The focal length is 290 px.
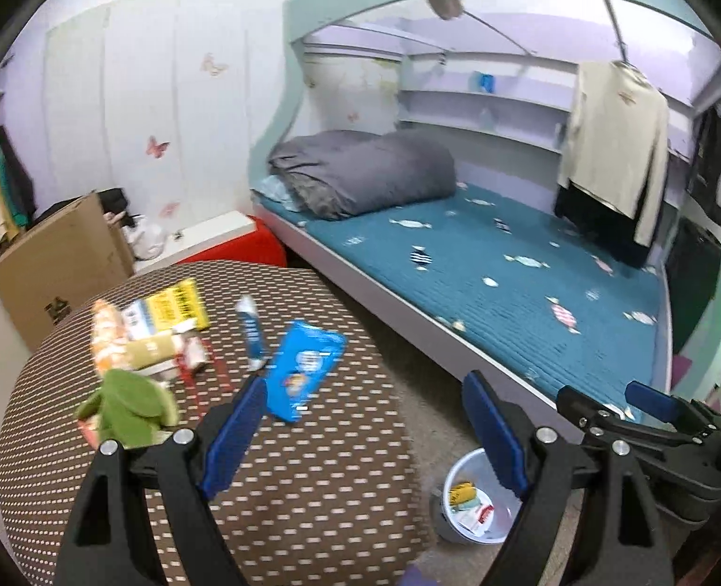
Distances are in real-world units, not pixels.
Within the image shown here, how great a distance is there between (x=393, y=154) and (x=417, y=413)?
1140 millimetres

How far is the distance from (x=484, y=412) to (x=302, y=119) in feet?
5.96

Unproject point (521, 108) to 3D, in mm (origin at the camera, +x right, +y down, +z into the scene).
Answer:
(900, -1050, 1200)

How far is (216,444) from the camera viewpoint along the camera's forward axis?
0.227 ft

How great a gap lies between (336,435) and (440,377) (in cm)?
95.4

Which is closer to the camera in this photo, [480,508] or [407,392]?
[480,508]

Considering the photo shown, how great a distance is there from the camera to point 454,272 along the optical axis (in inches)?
34.82

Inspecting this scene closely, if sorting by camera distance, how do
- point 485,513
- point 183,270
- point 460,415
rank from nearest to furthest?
point 183,270, point 485,513, point 460,415

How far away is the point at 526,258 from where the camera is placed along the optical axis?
0.96 m

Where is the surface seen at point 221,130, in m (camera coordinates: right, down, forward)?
(-0.745, -0.876, 1.248)

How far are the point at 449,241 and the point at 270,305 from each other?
89.1 centimetres

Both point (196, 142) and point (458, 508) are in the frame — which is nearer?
point (458, 508)

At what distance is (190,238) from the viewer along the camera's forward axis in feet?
4.10

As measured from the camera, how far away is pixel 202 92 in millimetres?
1061

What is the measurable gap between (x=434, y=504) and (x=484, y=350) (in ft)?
1.59

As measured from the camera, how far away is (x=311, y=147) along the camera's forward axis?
136.3 centimetres

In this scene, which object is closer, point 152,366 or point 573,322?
point 152,366

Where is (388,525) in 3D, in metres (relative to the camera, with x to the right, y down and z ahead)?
(0.018, 0.149, 0.142)

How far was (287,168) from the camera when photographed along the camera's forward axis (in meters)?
1.31

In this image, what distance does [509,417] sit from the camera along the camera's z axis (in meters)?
0.08

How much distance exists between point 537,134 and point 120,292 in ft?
6.00

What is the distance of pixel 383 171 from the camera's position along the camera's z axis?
4.052 feet

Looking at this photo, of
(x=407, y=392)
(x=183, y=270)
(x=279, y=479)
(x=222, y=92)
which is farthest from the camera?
(x=222, y=92)
